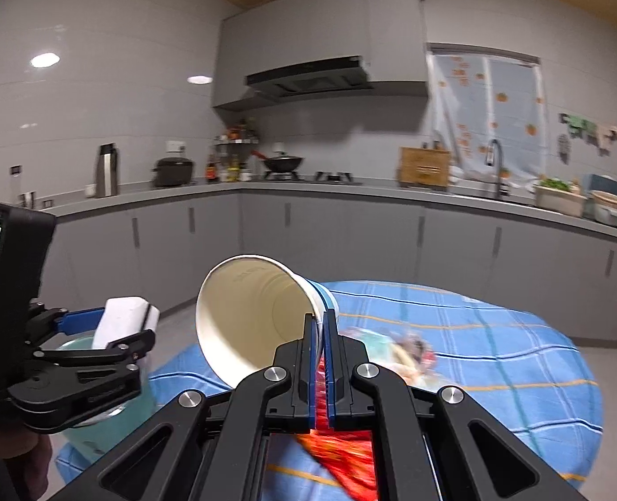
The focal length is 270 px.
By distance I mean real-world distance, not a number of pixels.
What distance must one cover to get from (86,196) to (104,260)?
1.526 ft

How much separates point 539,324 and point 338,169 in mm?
1908

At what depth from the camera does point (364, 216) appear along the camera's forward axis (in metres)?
1.53

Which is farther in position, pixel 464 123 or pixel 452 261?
pixel 464 123

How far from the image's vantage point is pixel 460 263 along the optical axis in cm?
132.5

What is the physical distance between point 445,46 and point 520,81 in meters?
0.66

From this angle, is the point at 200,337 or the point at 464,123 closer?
the point at 200,337

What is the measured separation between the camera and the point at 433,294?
55.9 cm

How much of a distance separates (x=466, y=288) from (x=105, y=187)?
6.435 feet

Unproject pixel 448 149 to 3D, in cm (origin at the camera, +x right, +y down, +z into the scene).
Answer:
(98.8, -72.1, 167.5)

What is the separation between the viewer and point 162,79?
1607 mm

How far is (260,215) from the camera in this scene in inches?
73.67

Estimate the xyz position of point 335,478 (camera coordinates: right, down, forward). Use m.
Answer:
(0.022, 0.200, 0.177)

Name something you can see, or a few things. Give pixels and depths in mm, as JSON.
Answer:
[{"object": "white paper cup", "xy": [252, 315], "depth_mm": 156}]

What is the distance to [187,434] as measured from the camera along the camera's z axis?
52mm

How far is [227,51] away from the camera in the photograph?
6.286 ft

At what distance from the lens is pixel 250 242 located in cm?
197.0
